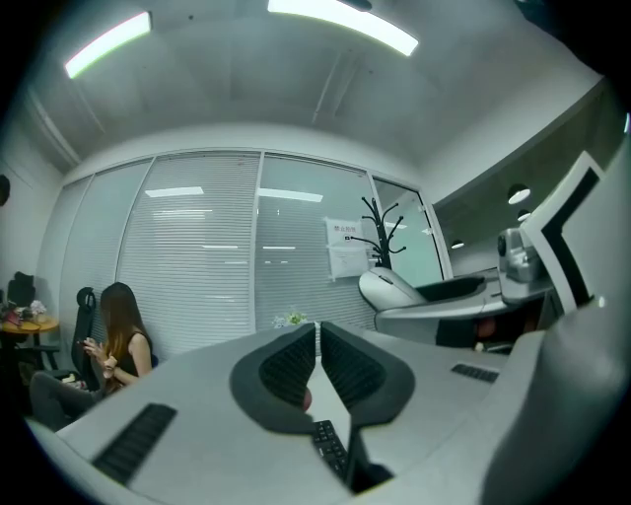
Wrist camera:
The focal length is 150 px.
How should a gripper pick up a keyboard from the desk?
Grip it gently by its edges and keep it level, without pressing the keys.
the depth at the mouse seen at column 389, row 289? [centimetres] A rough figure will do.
13 centimetres.
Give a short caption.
Fisheye view of an office desk
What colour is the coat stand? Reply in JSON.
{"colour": "black"}
